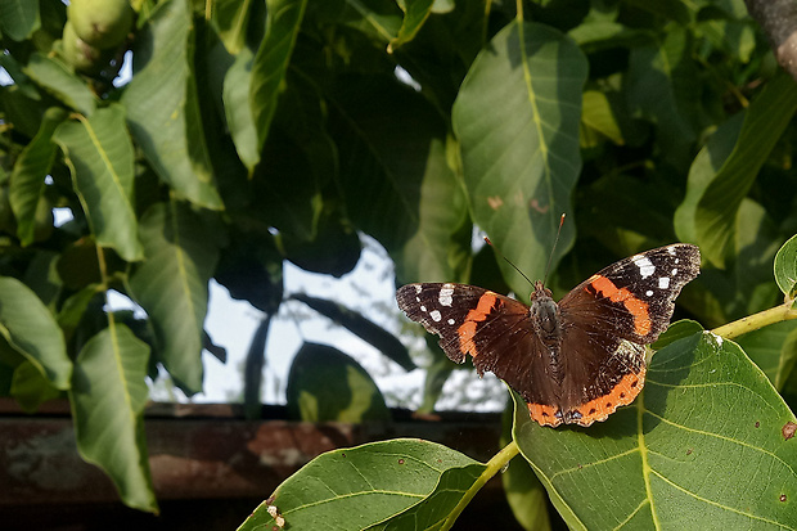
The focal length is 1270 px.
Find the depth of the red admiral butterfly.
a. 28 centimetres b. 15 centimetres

a

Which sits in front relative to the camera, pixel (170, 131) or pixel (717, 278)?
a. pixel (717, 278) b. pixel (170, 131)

b

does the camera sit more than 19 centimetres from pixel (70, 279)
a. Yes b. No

a

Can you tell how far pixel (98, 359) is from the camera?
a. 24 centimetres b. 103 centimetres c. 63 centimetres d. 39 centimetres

d

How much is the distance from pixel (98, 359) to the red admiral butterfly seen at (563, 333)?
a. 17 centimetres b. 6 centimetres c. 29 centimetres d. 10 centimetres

a

